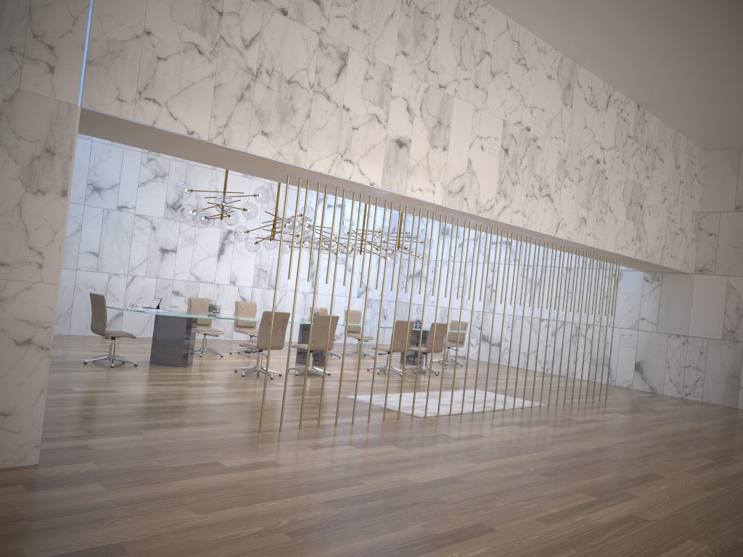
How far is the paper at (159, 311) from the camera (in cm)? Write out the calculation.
Opposite edges: (145, 310), (170, 311)
Real span ≈ 34.7 cm
Span in pixels = √((170 − 145)² + (311 − 310)²) = 25 px
Focal length ≈ 640 px
Depth = focal length × real span ÷ span in pixels = 640 × 34.7 ÷ 25 = 888.3 cm
